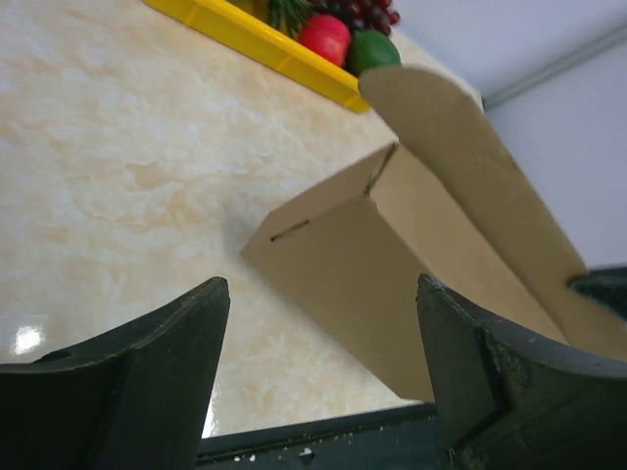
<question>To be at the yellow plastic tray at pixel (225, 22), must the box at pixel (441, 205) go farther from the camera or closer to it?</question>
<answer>Farther.</answer>
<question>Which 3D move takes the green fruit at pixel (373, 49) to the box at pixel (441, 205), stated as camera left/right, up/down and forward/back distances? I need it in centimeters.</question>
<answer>Right 1.6 cm; down 22.5 cm; back 22.5 cm.</answer>
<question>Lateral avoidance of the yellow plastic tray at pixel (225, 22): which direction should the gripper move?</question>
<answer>Right.</answer>
